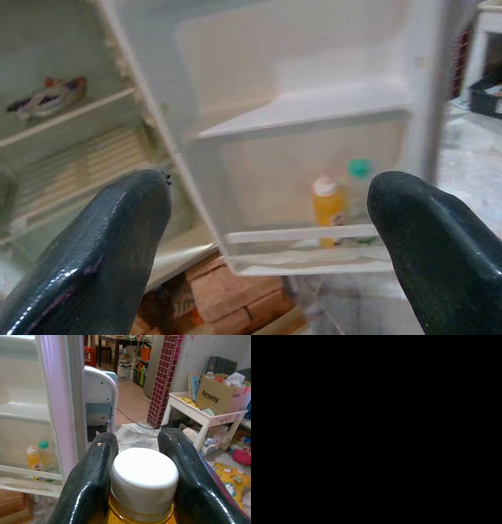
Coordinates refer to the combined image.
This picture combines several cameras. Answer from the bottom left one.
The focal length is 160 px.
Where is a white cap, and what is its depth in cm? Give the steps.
Location: (144, 473)
Opposite edges: (111, 471), (175, 490)
Span in pixels = √((175 - 111)² + (490 - 471)²) = 67 px
Physical span ≈ 2.7 cm
Distance from the camera = focal length × physical span / span in pixels = 160 × 2.7 / 67 = 6.4 cm
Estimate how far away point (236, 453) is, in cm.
134.9
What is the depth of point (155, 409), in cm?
159.1
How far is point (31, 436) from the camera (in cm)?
56.5
